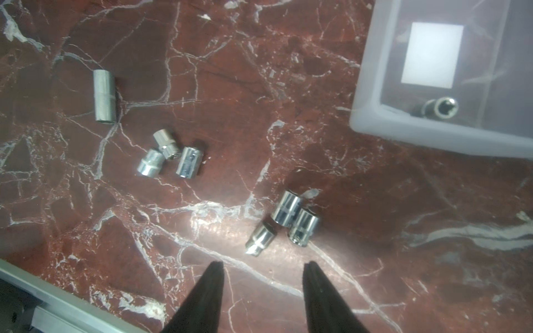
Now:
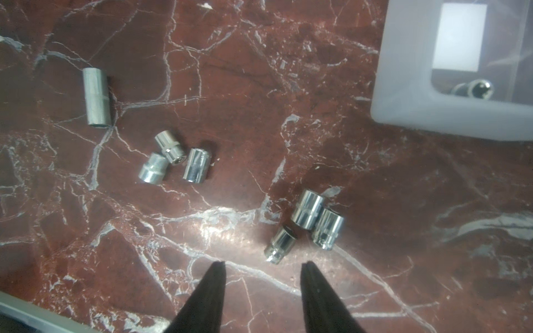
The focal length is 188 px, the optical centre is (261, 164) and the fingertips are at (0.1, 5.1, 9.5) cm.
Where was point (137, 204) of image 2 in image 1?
[135, 194]
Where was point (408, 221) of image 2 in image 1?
[380, 225]
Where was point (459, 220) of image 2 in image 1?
[428, 227]
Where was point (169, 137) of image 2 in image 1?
[165, 135]
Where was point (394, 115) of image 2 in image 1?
[365, 127]
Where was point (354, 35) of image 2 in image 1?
[338, 49]
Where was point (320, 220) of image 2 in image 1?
[296, 219]
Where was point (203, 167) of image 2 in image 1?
[194, 164]
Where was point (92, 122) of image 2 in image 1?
[99, 118]
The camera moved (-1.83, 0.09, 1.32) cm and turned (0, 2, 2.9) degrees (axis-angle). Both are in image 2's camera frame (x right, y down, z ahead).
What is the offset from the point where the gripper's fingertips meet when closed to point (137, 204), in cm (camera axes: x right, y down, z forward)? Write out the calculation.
Match in image 1: (135, 194)
Lens distortion: small
Corrected for the turn = (135, 194) rotated by (0, -2, -2.9) degrees = (127, 201)
Parallax in x = 127 - 137 = -10 px
Pixels from centre = 127 - 261 = -134 px
Depth = (focal length * move right - pixels from centre * move ahead) / parallax = (188 * (-1.83) - (-134) * 1.32) / (-10) = (-344.04 - (-176.88)) / (-10) = -167.16 / (-10) = 16.7 cm
Right of the camera: about -11.0 cm
Down from the camera: about 3.3 cm
Offset = (right, down, depth) - fingertips = (-11.0, 3.3, 16.7) - (0.1, 5.1, 9.5) = (-11.1, -1.8, 7.2) cm
Between the fingers? no
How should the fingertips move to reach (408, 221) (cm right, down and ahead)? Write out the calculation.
Match in image 1: (380, 225)
Lens distortion: small
Corrected for the turn = (380, 225) rotated by (0, -2, -2.9) degrees = (374, 218)
Parallax in x = 374 - 408 = -34 px
Pixels from centre = 374 - 261 = 113 px
Depth = (focal length * move right - pixels from centre * move ahead) / parallax = (188 * (-1.83) - 113 * 1.32) / (-34) = (-344.04 - 149.16) / (-34) = -493.2 / (-34) = 14.5 cm
Right of the camera: about 11.4 cm
Down from the camera: about 4.1 cm
Offset = (right, down, depth) - fingertips = (11.4, 4.1, 14.5) - (0.1, 5.1, 9.5) = (11.3, -1.0, 5.0) cm
Between the fingers? no
